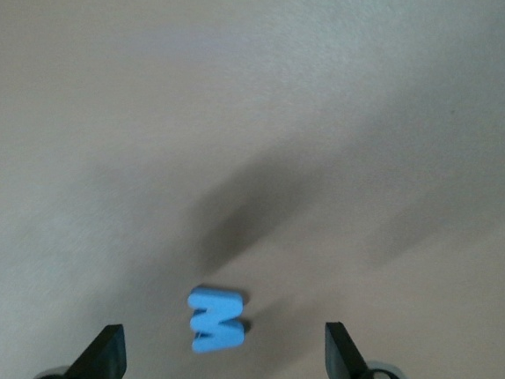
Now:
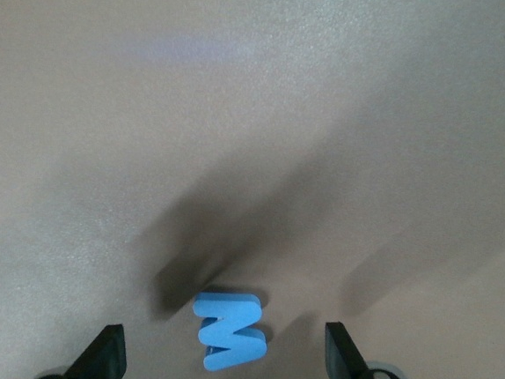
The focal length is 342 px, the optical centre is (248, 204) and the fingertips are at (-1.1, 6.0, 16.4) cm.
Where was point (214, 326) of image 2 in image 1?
[204, 316]
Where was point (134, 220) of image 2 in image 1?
[151, 219]
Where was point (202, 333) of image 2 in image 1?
[193, 321]
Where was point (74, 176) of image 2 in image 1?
[99, 174]
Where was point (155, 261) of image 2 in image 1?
[163, 257]
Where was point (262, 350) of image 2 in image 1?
[241, 338]
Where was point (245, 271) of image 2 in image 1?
[239, 267]
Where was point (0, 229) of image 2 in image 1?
[30, 220]
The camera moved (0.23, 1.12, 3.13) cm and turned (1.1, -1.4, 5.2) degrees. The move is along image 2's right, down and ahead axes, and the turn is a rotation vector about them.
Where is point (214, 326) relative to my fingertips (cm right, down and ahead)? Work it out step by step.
In image 1: (204, 316)
Lens distortion: small
Corrected for the turn = (204, 316) rotated by (-1.1, 1.4, -5.2) degrees = (223, 326)
Shift in x = 223 - 214 = 9 px, too small to triangulate
Estimated depth: about 16.3 cm
Right of the camera = (x - centre x) * depth / focal length = (214 - 248) * 16.3 / 342 = -1.6 cm
Down from the camera = (y - centre y) * depth / focal length = (326 - 204) * 16.3 / 342 = 5.8 cm
Offset = (right, down, depth) - fingertips = (-1.6, 5.8, 16.3) - (-1.1, 6.0, 16.4) = (-0.5, -0.2, -0.1) cm
Is that point where the fingertips would close? yes
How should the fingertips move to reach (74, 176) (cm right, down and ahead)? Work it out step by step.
In image 1: (99, 174)
Lens distortion: small
Corrected for the turn = (99, 174) rotated by (-1.1, 1.4, -5.2) degrees = (107, 194)
Shift in x = 107 - 74 = 33 px
Pixels from centre = 107 - 248 = -141 px
Depth = (focal length * move right - pixels from centre * move ahead) / shift = (342 * 0.23 - (-141) * 3.13) / 33 = (78.66 - (-441.33)) / 33 = 519.99 / 33 = 15.8 cm
Right of the camera = (x - centre x) * depth / focal length = (74 - 248) * 15.8 / 342 = -8.0 cm
Down from the camera = (y - centre y) * depth / focal length = (176 - 204) * 15.8 / 342 = -1.3 cm
Offset = (right, down, depth) - fingertips = (-8.0, -1.3, 15.8) - (-1.1, 6.0, 16.4) = (-6.9, -7.3, -0.6) cm
Is that point where the fingertips would close? no
